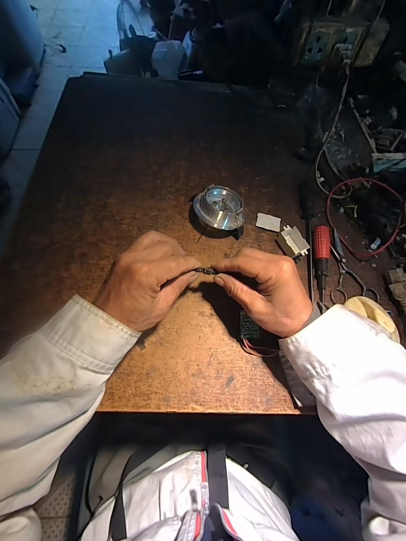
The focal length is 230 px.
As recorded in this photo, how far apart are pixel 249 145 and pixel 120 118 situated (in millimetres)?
249

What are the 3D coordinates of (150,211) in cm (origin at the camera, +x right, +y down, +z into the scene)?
(-8.4, -9.5, 36.5)

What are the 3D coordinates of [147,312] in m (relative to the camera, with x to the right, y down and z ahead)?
(-0.058, 0.044, 0.238)

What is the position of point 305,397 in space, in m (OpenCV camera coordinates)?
(0.127, 0.157, 0.280)

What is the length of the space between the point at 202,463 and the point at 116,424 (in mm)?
228

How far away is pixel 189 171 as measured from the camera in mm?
401

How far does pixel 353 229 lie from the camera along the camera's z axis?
38.8 centimetres

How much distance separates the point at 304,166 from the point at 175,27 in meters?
2.240

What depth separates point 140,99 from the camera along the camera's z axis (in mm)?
445

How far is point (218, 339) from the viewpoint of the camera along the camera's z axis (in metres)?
0.303

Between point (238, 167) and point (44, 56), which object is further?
point (44, 56)

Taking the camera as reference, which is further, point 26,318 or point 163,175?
point 163,175

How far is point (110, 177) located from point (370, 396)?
1.512ft

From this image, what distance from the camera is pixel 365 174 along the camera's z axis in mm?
421

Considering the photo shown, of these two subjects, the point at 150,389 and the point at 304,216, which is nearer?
the point at 150,389

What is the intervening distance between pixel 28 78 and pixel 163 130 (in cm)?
198.5

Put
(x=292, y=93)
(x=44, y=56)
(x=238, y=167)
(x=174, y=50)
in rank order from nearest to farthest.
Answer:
1. (x=238, y=167)
2. (x=292, y=93)
3. (x=174, y=50)
4. (x=44, y=56)

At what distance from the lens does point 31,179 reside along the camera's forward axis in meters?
0.371

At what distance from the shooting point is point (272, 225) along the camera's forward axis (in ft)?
1.214

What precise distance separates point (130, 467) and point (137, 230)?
47.3cm

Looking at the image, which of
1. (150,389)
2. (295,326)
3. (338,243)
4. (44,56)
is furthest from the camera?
(44,56)

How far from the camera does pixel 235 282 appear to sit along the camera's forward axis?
0.267 m

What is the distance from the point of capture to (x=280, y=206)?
38.8 centimetres
